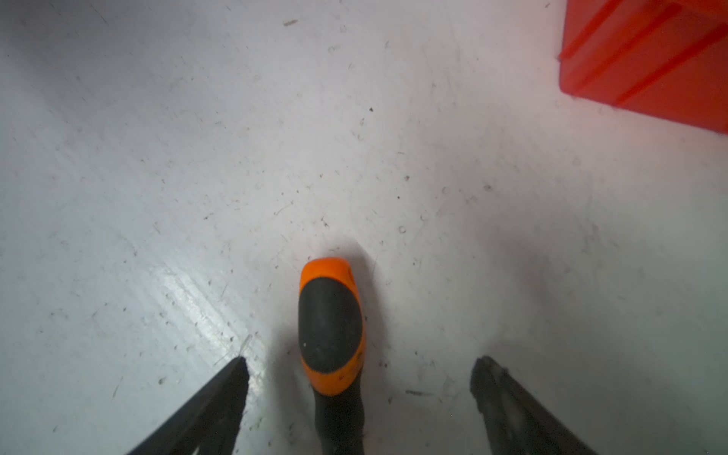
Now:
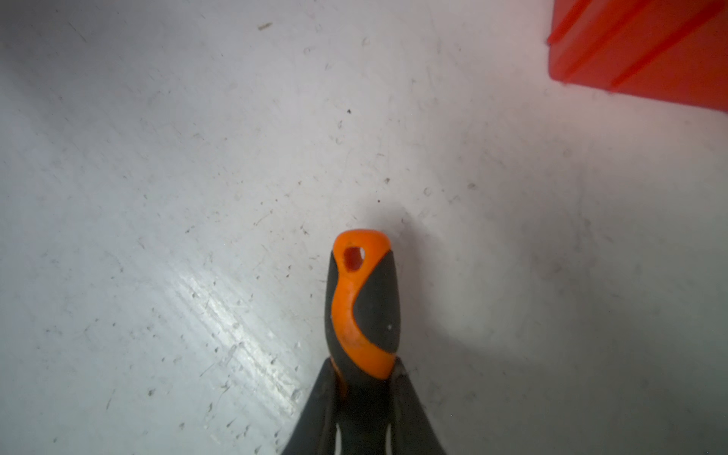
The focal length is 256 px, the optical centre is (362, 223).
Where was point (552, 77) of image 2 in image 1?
[562, 91]
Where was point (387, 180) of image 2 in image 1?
[407, 177]
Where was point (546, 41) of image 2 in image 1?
[558, 57]
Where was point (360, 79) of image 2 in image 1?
[382, 80]
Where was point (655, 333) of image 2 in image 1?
[657, 334]
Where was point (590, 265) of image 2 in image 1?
[597, 267]
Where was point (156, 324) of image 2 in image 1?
[170, 311]
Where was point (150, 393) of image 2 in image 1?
[160, 381]
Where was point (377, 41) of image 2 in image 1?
[399, 45]
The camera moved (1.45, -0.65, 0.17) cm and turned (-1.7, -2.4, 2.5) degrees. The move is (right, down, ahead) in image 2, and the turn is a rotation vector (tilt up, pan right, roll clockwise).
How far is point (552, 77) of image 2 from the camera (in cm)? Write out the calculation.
In image 1: (562, 91)
Lens distortion: small, but non-square pixels can throw off triangulation
Depth by eye ~ 13.2 cm
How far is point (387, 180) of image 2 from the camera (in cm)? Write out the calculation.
In image 1: (407, 177)
Lens distortion: small
With the camera's turn undone = (407, 177) rotated by (1.7, 2.4, -2.5) degrees = (416, 167)
Shift in x = 416 - 387 = 29 px
Pixels from centre = 416 - 362 = 54 px
Depth = (focal length * move right - pixels from centre * move ahead) / shift = (256 * 1.45 - 54 * 0.17) / 29 = (371.2 - 9.18) / 29 = 362.02 / 29 = 12.5 cm
